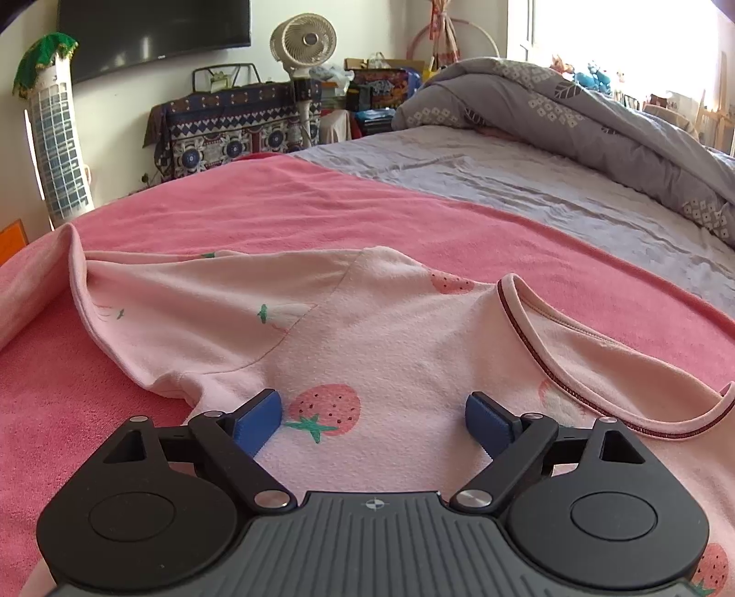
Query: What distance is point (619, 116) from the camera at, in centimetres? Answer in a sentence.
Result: The depth of point (619, 116) is 54.4 centimetres.
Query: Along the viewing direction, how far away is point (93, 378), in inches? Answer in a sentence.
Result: Point (93, 378) lies at roughly 5.5 inches from the camera.
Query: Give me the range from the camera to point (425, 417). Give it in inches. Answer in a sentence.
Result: Point (425, 417) has a depth from the camera of 5.3 inches.
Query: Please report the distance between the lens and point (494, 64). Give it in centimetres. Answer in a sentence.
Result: The estimated depth of point (494, 64) from the camera is 70.7 centimetres.
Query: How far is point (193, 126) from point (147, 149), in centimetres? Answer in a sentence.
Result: The direct distance between point (193, 126) and point (147, 149) works out to 30.3 centimetres.
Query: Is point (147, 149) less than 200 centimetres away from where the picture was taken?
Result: yes
